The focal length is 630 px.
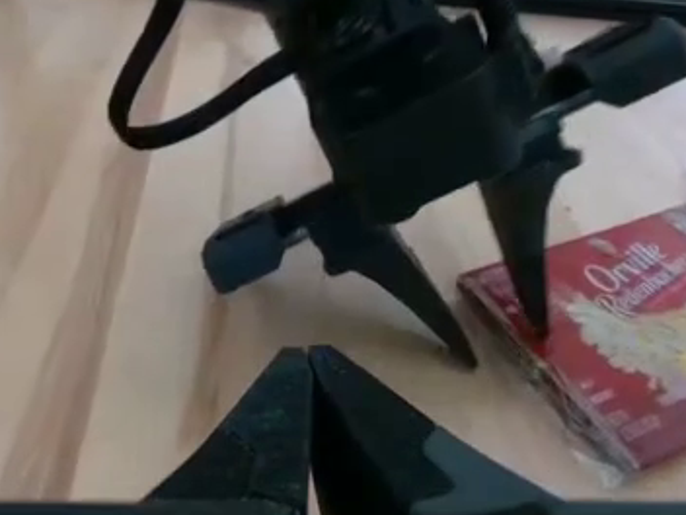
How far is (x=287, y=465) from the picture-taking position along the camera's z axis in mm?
65

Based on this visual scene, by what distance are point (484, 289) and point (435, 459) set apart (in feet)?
0.750

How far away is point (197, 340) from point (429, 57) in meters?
0.143

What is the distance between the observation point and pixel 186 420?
9.06 inches

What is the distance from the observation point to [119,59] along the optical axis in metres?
0.434

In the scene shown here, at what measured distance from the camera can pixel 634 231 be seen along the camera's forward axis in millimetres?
344

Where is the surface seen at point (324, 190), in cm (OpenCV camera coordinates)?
(-0.8, -2.5, 24.0)

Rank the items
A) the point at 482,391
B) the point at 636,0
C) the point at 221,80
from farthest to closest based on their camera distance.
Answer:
the point at 636,0 > the point at 221,80 > the point at 482,391

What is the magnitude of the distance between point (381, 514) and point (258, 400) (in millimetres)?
22

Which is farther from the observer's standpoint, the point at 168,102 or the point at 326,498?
the point at 168,102

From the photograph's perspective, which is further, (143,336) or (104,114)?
(104,114)

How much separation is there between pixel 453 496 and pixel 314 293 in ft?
0.762

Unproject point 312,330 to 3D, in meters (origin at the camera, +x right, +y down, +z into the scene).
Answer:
(-0.014, 0.031, 0.274)

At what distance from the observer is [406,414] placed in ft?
0.262

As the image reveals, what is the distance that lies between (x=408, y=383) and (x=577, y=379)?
0.064 m

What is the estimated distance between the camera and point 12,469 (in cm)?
20.3

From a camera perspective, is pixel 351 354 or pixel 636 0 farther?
pixel 636 0

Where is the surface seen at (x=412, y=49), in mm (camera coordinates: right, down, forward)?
(20, -62, 195)

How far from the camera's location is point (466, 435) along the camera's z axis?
24.8 cm

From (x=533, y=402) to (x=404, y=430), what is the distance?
0.677 ft

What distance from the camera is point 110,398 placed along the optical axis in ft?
0.755

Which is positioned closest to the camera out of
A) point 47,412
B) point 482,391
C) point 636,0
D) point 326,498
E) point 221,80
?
point 326,498

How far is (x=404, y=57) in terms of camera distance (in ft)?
0.639
